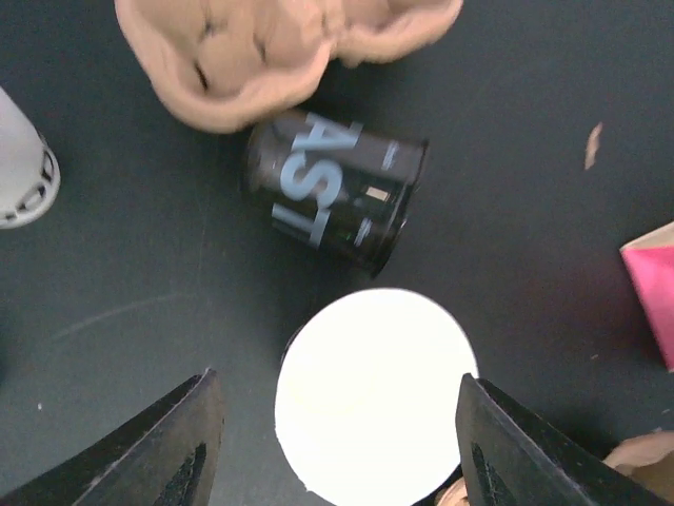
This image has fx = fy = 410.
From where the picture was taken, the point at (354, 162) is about 22cm away.
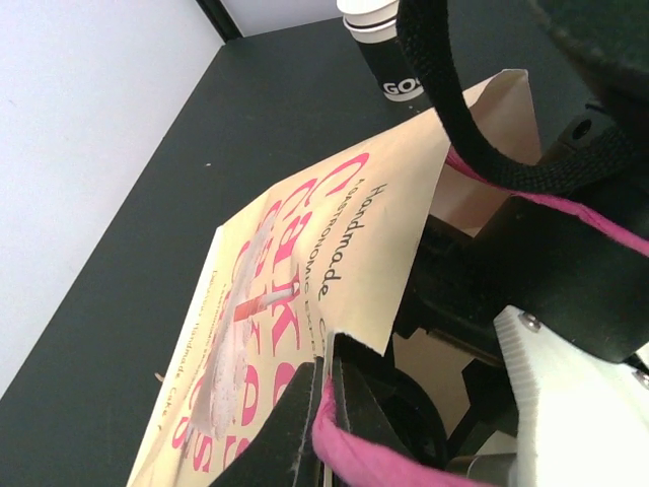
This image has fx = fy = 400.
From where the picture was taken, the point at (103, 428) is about 43cm away.
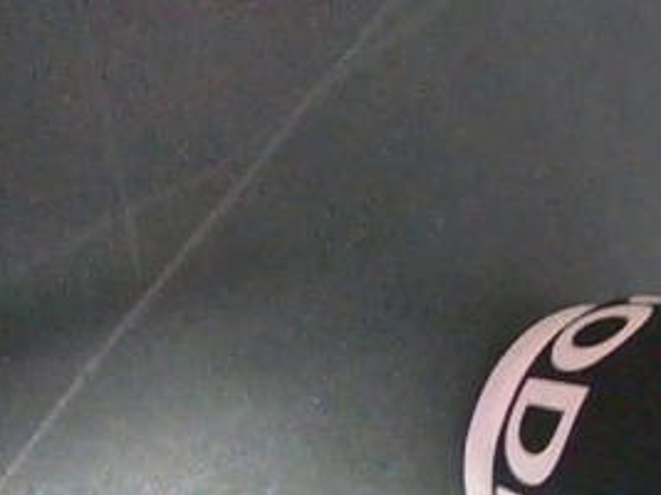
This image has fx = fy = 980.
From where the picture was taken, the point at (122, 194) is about 15cm away.
